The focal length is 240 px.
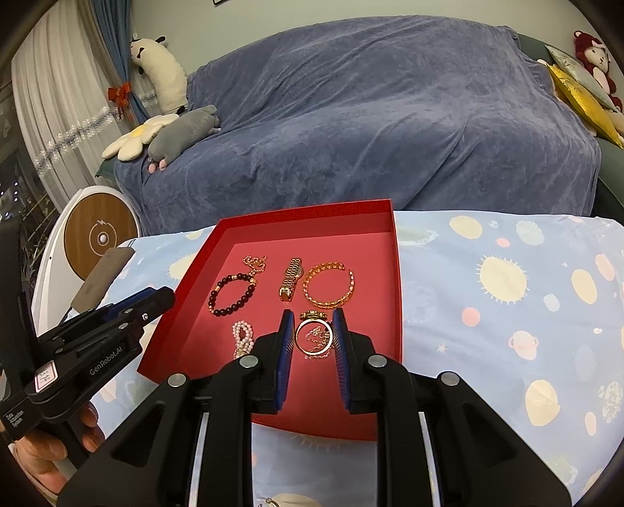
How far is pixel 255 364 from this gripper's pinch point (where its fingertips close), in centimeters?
5.8

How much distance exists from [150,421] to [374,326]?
0.645ft

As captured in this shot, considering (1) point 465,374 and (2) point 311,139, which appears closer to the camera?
(1) point 465,374

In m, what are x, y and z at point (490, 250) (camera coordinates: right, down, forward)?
(0.212, -0.003, 0.230)

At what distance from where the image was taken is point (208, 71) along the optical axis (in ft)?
3.565

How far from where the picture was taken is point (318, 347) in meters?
0.210

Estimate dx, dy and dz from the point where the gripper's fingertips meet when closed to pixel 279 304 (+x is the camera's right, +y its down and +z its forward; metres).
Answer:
(-0.037, 0.020, 0.129)

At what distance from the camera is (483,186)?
1.879 ft

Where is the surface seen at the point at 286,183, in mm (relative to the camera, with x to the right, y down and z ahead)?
(-87, -230, 767)

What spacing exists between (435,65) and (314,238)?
1.049m

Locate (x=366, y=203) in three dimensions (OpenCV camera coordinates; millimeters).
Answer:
(63, -57, 270)

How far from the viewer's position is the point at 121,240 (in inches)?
36.26

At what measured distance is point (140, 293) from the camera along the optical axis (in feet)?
0.542

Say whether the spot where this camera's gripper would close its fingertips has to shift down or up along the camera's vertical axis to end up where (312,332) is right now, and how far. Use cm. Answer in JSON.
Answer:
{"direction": "down", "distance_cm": 4.0}

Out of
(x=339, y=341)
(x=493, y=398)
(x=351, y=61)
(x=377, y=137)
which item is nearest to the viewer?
(x=339, y=341)

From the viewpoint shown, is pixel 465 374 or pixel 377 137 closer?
pixel 465 374

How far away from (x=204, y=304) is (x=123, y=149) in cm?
121.5

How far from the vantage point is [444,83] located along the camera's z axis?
708 mm

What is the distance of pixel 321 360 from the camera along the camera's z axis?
20.0 cm

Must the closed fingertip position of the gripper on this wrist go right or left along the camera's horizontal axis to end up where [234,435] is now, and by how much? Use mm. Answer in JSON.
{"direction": "left", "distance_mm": 20}

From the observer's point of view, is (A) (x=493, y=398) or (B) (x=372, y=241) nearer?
(A) (x=493, y=398)

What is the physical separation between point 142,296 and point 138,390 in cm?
15.7

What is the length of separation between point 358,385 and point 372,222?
0.778 feet

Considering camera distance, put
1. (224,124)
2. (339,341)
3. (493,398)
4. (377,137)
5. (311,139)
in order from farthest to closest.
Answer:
(224,124), (311,139), (377,137), (493,398), (339,341)

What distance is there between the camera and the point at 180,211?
947 mm

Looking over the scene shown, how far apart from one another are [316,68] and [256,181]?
2.033 feet

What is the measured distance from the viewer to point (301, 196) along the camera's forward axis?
77.5 cm
